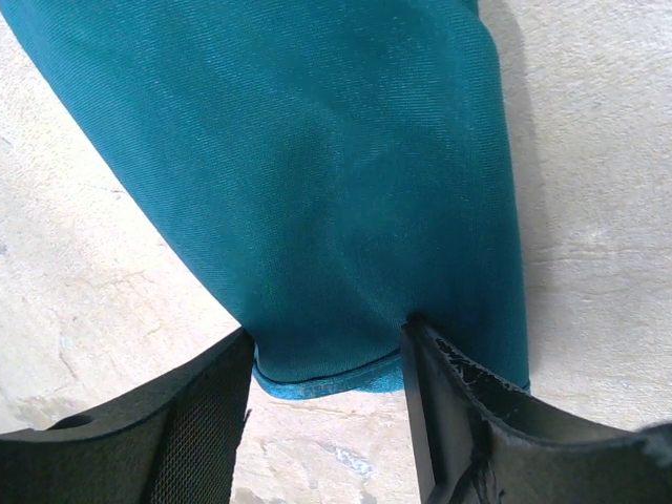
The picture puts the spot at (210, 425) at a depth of 4.1 in.
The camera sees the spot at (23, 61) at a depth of 6.3 in.
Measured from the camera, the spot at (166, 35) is 4.4 in away.
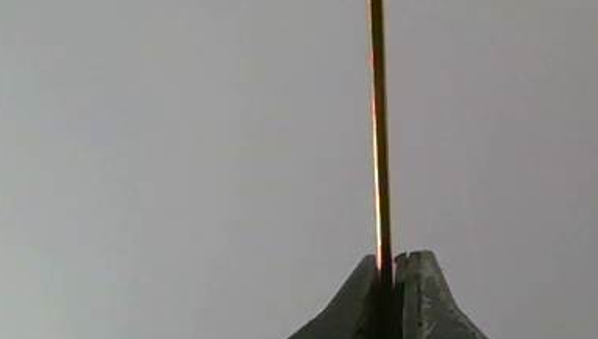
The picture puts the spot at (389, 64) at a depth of 19.5 in.
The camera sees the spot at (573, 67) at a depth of 18.5 in.
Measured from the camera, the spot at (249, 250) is 21.3 in away.
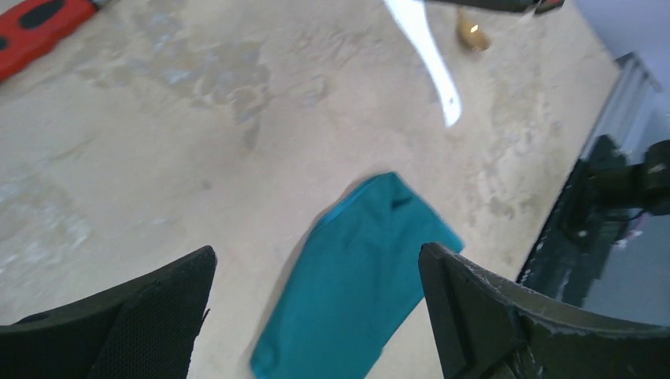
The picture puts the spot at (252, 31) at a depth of 13.9 in.
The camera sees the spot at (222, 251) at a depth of 12.5 in.
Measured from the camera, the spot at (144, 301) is 3.6 in away.
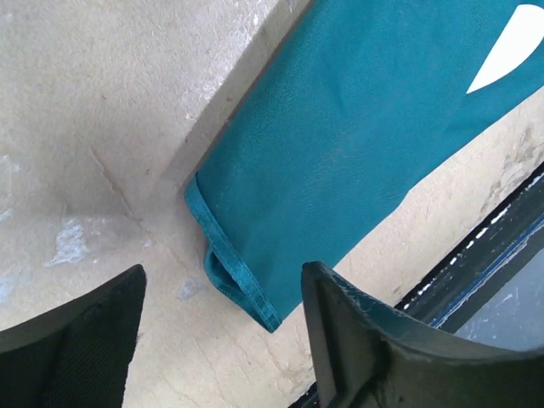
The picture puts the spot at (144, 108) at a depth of 5.7 in.
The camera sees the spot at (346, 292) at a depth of 4.4 in.
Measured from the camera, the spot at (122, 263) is 6.7 in away.
